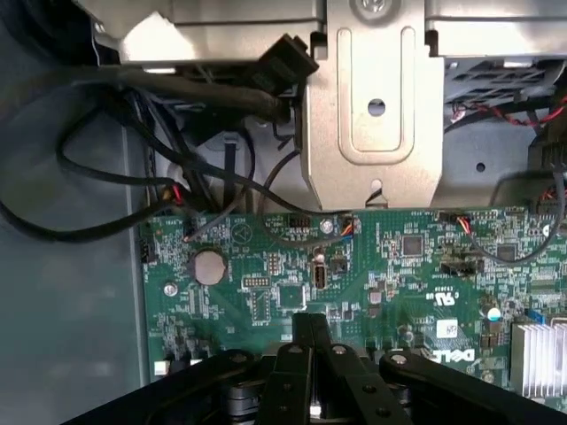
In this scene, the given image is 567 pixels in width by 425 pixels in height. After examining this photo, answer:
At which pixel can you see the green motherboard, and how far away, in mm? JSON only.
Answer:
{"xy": [267, 266], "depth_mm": 211}

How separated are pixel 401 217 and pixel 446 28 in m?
0.111

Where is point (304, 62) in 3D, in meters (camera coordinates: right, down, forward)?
(0.007, -0.049, 0.111)

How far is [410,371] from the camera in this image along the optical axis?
9.4 centimetres

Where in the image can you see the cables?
[195,88]

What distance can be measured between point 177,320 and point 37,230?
117 mm

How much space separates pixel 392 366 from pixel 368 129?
77mm

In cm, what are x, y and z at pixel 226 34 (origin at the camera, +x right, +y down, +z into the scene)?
(-2.0, -6.4, 12.2)

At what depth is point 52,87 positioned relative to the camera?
3.88 inches

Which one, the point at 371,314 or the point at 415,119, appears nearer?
the point at 415,119

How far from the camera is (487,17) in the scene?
12.3cm

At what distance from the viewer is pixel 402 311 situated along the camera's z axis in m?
0.215

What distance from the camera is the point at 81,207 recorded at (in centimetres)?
15.2

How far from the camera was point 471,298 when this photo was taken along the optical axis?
0.215m

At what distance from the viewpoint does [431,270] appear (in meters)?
0.213

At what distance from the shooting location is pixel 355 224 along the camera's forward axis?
0.210 meters

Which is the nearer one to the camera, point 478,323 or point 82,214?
point 82,214

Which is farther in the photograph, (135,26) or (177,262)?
(177,262)

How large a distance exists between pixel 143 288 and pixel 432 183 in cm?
17.3
